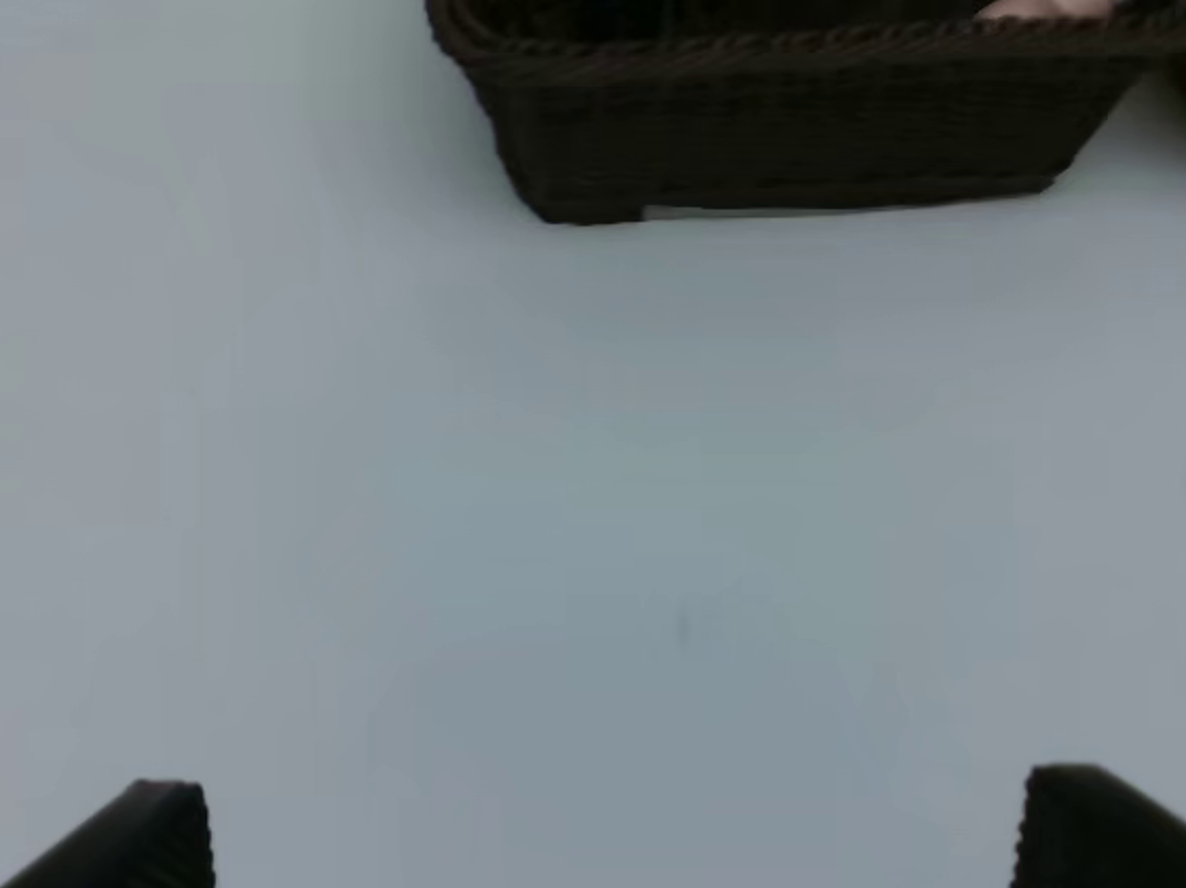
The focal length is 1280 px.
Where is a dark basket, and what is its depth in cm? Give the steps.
Pixel: (800, 125)
Opposite edges: (480, 105), (1115, 105)
Span in pixels = 1115 − 480 = 635 px
Physical span ≈ 24.3 cm
Depth = focal length × physical span / span in pixels = 1280 × 24.3 / 635 = 49.0 cm
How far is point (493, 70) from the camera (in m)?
0.440
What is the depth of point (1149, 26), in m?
0.465
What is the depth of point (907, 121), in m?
0.490
